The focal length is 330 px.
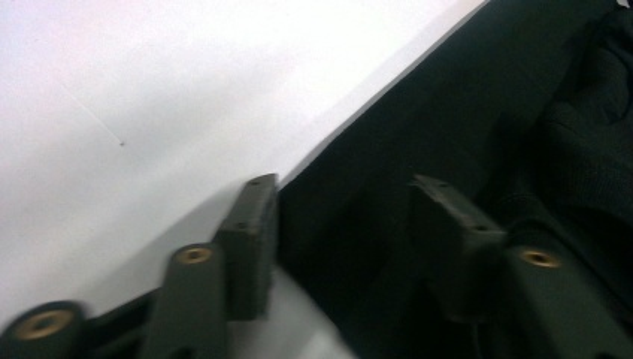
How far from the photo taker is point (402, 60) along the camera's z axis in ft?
0.546

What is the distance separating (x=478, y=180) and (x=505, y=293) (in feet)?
0.296

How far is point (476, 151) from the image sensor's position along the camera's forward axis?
149 mm

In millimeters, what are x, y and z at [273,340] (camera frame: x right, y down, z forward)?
(-13, 49, 99)

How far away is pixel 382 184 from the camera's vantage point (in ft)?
0.369

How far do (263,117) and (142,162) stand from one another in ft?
0.152

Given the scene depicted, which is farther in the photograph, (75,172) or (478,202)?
(478,202)

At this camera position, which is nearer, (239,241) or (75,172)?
(239,241)

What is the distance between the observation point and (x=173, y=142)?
0.113 metres

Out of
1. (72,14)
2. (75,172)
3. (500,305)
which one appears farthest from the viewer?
(72,14)

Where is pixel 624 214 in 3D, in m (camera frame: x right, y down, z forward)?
(0.113, 0.013, 0.118)

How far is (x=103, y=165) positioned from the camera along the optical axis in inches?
4.06

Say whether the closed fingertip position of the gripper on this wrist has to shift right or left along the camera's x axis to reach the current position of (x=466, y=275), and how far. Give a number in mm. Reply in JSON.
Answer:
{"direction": "right", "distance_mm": 23}

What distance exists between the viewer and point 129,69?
0.389 ft

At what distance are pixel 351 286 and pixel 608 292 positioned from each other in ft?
0.325

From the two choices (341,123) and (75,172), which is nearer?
(75,172)

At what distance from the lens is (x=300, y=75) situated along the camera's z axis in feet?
0.466

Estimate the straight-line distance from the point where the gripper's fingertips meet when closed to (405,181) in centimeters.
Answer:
2.4

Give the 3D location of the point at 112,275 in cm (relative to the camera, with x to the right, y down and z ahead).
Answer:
(-5.9, 2.8, 9.3)

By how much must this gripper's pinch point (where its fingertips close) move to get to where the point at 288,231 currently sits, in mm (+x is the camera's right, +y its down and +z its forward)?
(-18, 8, -15)

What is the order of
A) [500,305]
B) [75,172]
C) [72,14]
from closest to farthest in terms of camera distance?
[500,305]
[75,172]
[72,14]

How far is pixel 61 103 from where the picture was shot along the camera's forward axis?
107 mm

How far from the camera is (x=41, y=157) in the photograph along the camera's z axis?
0.099m

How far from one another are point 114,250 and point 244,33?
0.330 feet

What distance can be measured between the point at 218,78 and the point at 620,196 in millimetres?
157

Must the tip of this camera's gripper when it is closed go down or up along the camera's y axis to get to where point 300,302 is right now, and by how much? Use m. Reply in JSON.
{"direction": "down", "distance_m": 0.032}

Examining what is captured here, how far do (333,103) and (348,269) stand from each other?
0.074 metres
